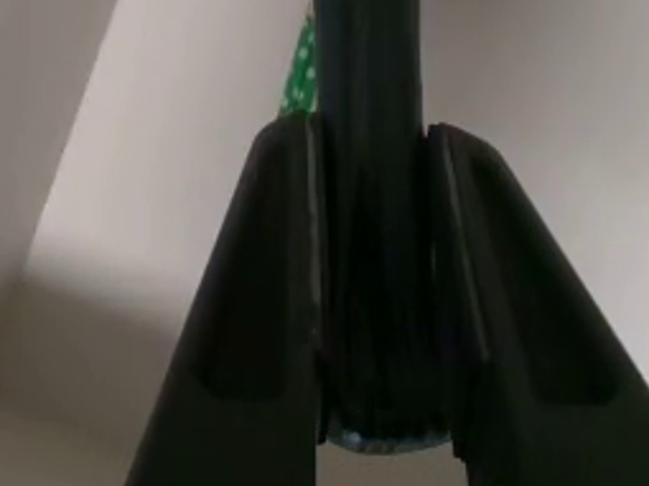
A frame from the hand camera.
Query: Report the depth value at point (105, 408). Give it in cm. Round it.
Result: The camera is 40 centimeters from point (105, 408).
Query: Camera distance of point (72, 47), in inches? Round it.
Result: Point (72, 47) sits about 15 inches away.
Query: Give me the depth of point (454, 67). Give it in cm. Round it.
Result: I'd say 39 centimeters.
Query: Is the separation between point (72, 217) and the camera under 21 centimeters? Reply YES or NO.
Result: NO.
